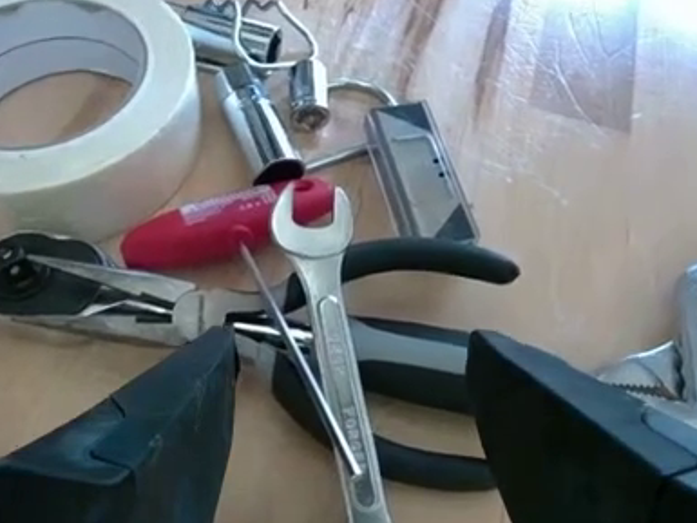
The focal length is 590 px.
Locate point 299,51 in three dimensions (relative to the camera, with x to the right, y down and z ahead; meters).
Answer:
(-0.024, -0.102, 0.283)

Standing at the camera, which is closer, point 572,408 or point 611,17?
point 572,408

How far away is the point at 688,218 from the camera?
0.837 ft

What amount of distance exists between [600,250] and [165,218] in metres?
0.170

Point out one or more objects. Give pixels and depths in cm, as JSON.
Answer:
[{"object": "white tape roll", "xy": [44, 98], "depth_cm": 25.2}, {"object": "red-handled screwdriver", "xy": [216, 223], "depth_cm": 20.9}, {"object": "silver wrench", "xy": [332, 351], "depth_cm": 17.8}, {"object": "ratchet", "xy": [53, 270], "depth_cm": 18.6}]

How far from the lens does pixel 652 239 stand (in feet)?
0.814

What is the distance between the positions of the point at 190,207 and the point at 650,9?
0.268 metres

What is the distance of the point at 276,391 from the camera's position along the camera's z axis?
0.597ft

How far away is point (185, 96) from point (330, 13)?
0.391 ft

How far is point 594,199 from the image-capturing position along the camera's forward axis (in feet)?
0.837

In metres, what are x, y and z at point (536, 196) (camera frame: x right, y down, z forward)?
(0.077, -0.027, 0.253)

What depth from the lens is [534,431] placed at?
8.3cm

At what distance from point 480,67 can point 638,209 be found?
3.82 inches

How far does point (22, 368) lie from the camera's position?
0.633ft

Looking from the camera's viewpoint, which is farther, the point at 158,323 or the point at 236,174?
the point at 236,174

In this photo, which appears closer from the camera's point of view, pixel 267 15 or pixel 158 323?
pixel 158 323

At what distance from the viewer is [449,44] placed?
0.296 m

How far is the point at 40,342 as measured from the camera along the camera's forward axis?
19.8cm
